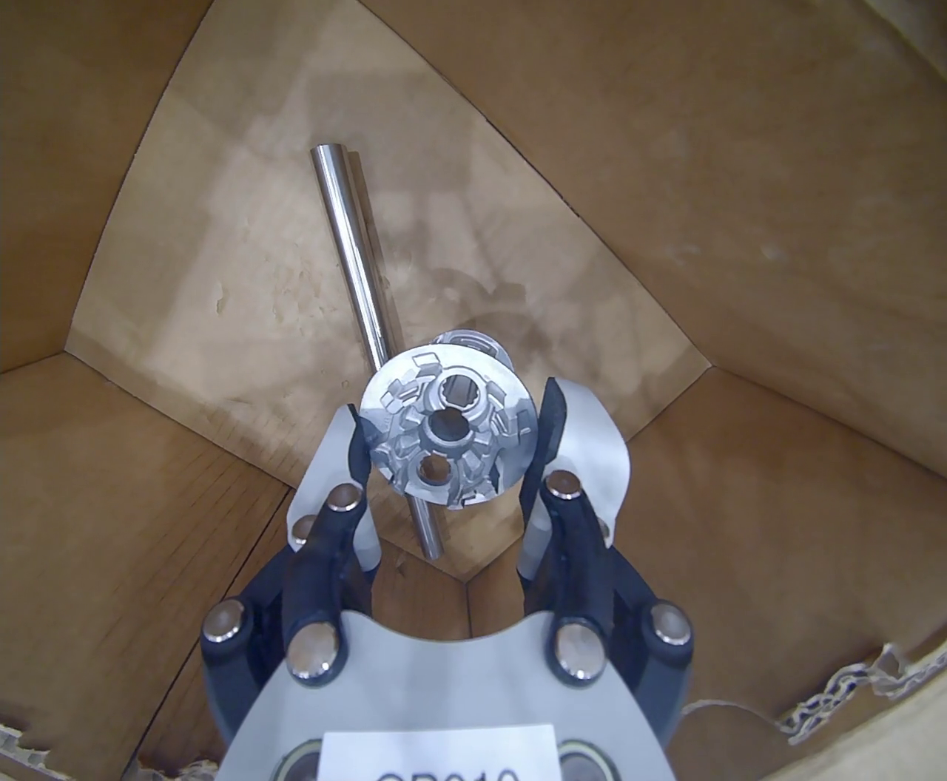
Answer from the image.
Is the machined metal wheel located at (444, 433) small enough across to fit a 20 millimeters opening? no
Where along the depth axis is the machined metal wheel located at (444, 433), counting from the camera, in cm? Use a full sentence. In camera coordinates, the machined metal wheel located at (444, 433) has a depth of 10.3 centimeters.
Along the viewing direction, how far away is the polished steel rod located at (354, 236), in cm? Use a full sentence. Along the camera's viewing axis, the polished steel rod located at (354, 236) is 15.1 centimeters out.
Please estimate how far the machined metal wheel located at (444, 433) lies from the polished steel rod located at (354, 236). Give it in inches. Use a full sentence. The 3D distance between the machined metal wheel located at (444, 433) and the polished steel rod located at (354, 236) comes to 3.9 inches.
